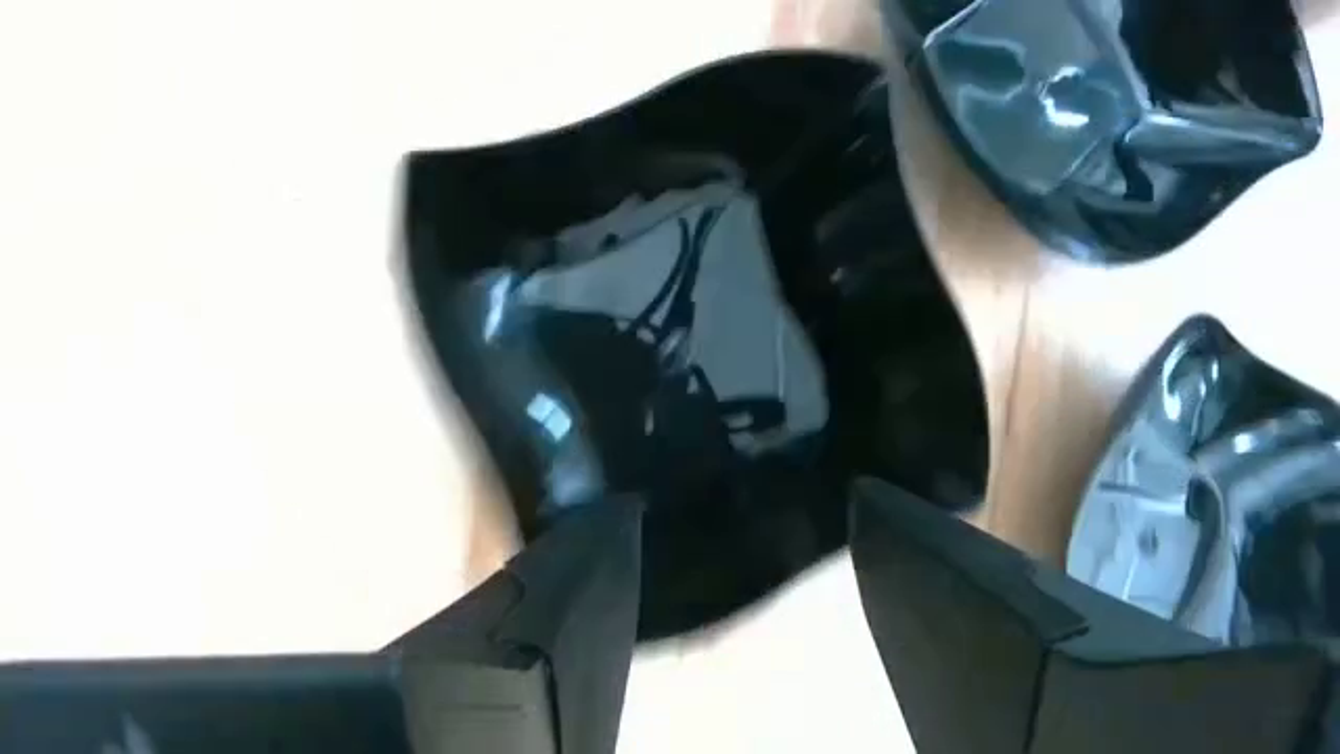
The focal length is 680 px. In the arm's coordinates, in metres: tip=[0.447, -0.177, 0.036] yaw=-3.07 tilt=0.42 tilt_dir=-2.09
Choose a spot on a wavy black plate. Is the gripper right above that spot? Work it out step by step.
Wavy black plate: at (691, 398)
Where the gripper would land: (690, 476)
Error right in the image ~ 0.001 m
Error up in the image ~ 0.015 m
Image right, in the arm's axes = (cos(yaw), sin(yaw)) = (cos(-3.07), sin(-3.07)) = (-0.997, -0.072)
Image up, in the arm's axes = (-sin(yaw), cos(yaw)) = (0.072, -0.997)
Move = error right * image right + error up * image up = 0.001 * (-0.997, -0.072) + 0.015 * (0.072, -0.997) = (0.000, -0.015) m
New position = tip + move = (0.447, -0.177) + (0.000, -0.015) = (0.447, -0.192) m
Length of the move = sqrt(0.000**2 + (-0.015)**2) = 0.015 m
Lined up (within 0.02 m)? 0.015 < 0.02, so yes
